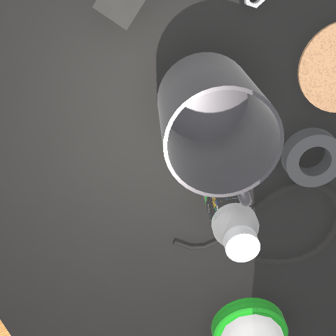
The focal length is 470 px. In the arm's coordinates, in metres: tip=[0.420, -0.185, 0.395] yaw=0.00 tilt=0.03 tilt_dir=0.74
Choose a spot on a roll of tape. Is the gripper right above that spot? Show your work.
Roll of tape: pixel (318, 171)
Spot straight below the gripper: (142, 16)
Offset right in the image ≈ 0.172 m
Offset up in the image ≈ -0.155 m
Image right, in the arm's axes = (cos(yaw), sin(yaw)) = (cos(0.00), sin(0.00)) = (1.000, 0.000)
Image up, in the arm's axes = (-sin(yaw), cos(yaw)) = (0.000, 1.000)
Move = offset right · image right + offset up · image up = 0.172 · (1.000, 0.000) + (-0.155) · (0.000, 1.000) = (0.172, -0.155) m
New position = tip + move = (0.420, -0.185) + (0.172, -0.155) = (0.592, -0.340) m
Length of the move = √(0.172² + (-0.155)²) = 0.232 m
Lined up (within 0.02 m)? 0.232 ≥ 0.02, so no
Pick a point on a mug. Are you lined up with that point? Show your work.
Mug: pixel (217, 127)
Spot straight below the gripper: (142, 16)
Offset right in the image ≈ 0.069 m
Offset up in the image ≈ -0.107 m
Image right, in the arm's axes = (cos(yaw), sin(yaw)) = (cos(0.00), sin(0.00)) = (1.000, 0.000)
Image up, in the arm's axes = (-sin(yaw), cos(yaw)) = (0.000, 1.000)
Move = offset right · image right + offset up · image up = 0.069 · (1.000, 0.000) + (-0.107) · (0.000, 1.000) = (0.069, -0.107) m
New position = tip + move = (0.420, -0.185) + (0.069, -0.107) = (0.489, -0.292) m
Length of the move = √(0.069² + (-0.107)²) = 0.127 m
Lined up (within 0.02 m)? 0.127 ≥ 0.02, so no
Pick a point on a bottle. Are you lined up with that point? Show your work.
Bottle: pixel (234, 227)
Spot straight below the gripper: (142, 16)
Offset right in the image ≈ 0.073 m
Offset up in the image ≈ -0.168 m
Image right, in the arm's axes = (cos(yaw), sin(yaw)) = (cos(0.00), sin(0.00)) = (1.000, 0.000)
Image up, in the arm's axes = (-sin(yaw), cos(yaw)) = (0.000, 1.000)
Move = offset right · image right + offset up · image up = 0.073 · (1.000, 0.000) + (-0.168) · (0.000, 1.000) = (0.073, -0.168) m
New position = tip + move = (0.420, -0.185) + (0.073, -0.168) = (0.493, -0.353) m
Length of the move = √(0.073² + (-0.168)²) = 0.183 m
Lined up (within 0.02 m)? 0.183 ≥ 0.02, so no
